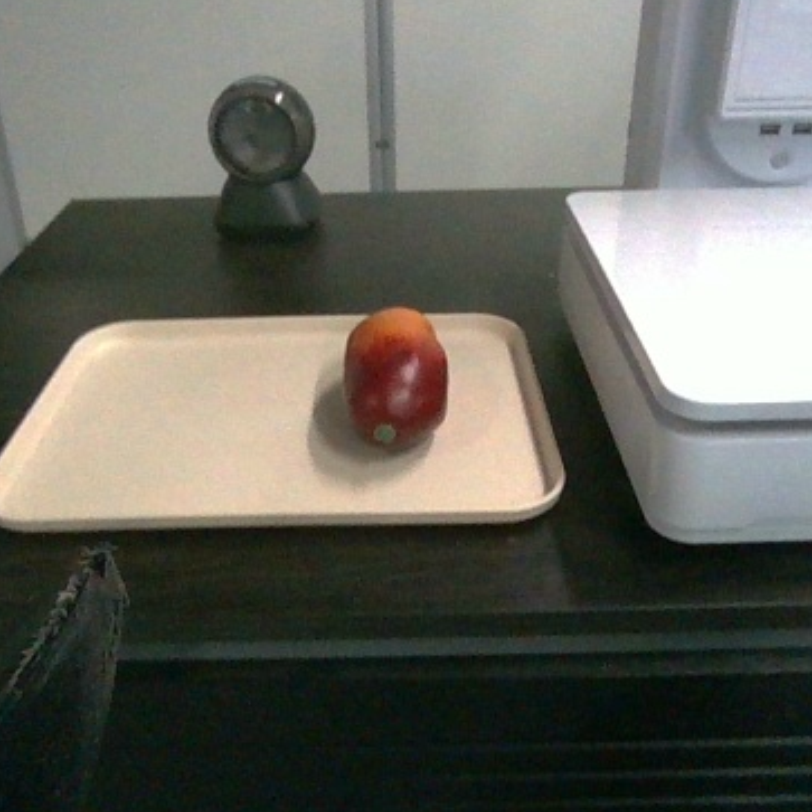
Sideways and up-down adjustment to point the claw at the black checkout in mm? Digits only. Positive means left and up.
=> 35, -224
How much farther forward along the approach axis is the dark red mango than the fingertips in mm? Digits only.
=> 348
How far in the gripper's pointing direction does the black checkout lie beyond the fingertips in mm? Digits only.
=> 229
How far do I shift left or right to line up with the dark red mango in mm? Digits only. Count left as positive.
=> 8
